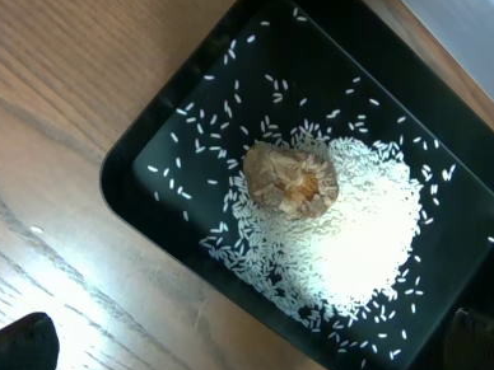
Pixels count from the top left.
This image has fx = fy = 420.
Prompt: Sideways adjustment for the black tray at column 321, row 45? (Unit: mm) Just the number. Use signs: + is right.
Response: 47

Prompt: The black tray at column 321, row 45: how far above or below the gripper axis, as the wrist camera sees it? (Unit: mm) Just the number. Use signs: + is up.
Response: 34

Prompt: From the tips of the fingers, how far forward along the approach axis is the black tray at column 321, row 45? (Unit: mm) Just the number.
Response: 226

